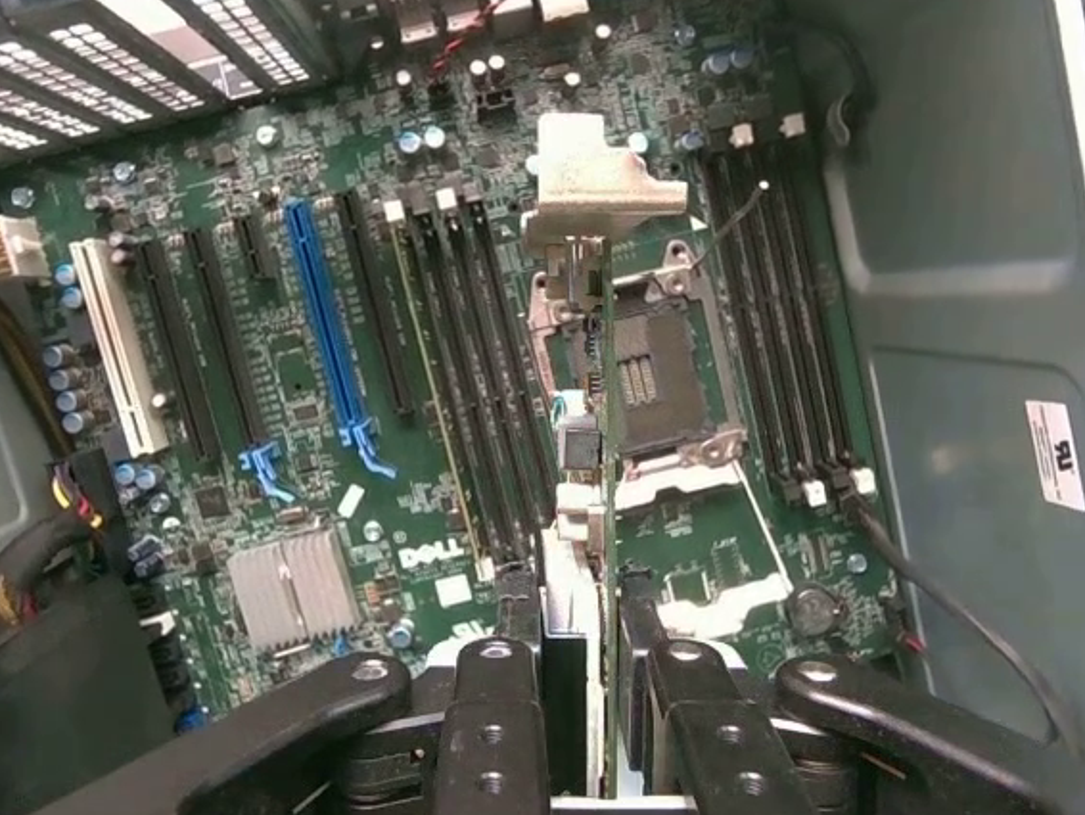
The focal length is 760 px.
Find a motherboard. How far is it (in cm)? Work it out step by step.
Position in the image: (317, 357)
Edges: (75, 437), (840, 286)
Size in the image = sqrt((840 - 75)^2 + (437 - 286)^2) = 780 px
Actual size ≈ 32.0 cm
Distance = focal length * actual size / size in the image = 760 * 32.0 / 780 = 31.2 cm
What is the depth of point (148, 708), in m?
0.28
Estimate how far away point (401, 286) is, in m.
0.30
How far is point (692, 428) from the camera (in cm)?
31.0
